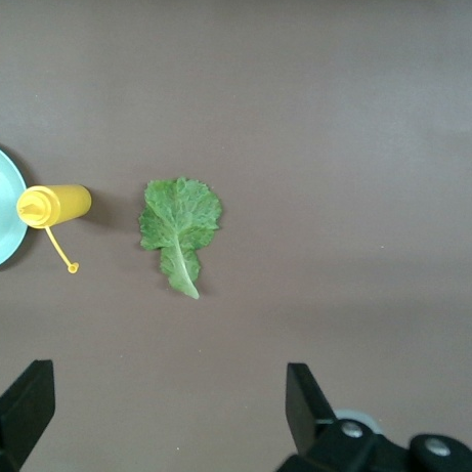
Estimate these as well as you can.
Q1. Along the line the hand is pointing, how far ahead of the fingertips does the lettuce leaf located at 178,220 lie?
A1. Approx. 15.8 inches

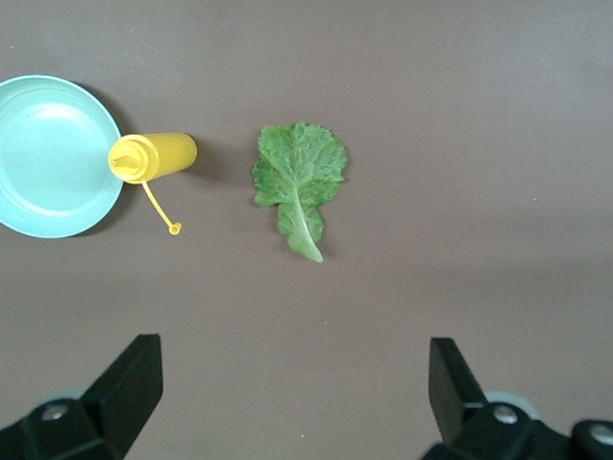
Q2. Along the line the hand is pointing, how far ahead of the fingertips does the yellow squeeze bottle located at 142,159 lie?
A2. Approx. 10.6 inches

